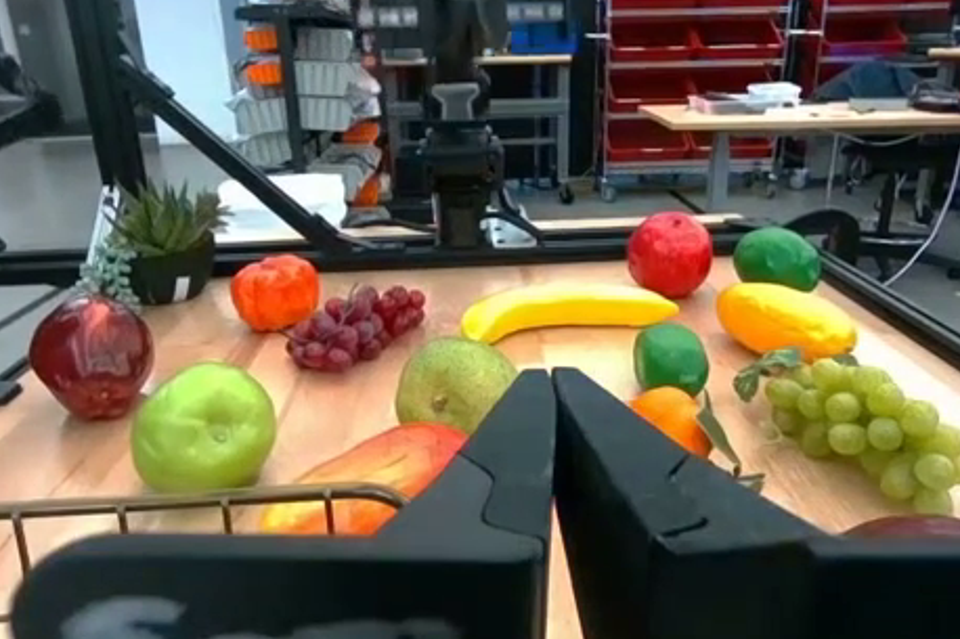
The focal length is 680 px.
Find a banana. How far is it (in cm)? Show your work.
Pixel: (554, 304)
Opposite edges: (462, 319), (660, 297)
Size in the image = sqrt((660 - 462)^2 + (319 - 297)^2) = 199 px
Physical size: about 17.2 cm
Distance = focal length * physical size / size in the image = 680 * 17.2 / 199 = 58.8 cm
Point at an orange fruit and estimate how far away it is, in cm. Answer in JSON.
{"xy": [667, 407], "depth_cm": 38.1}
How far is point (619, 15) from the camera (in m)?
4.24
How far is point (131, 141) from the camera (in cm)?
70.2
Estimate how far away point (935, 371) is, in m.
0.49
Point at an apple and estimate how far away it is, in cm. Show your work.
Pixel: (206, 422)
Opposite edges: (133, 427), (275, 427)
Size in the image = 275 - 133 = 142 px
Physical size: about 7.3 cm
Distance = focal length * physical size / size in the image = 680 * 7.3 / 142 = 35.0 cm
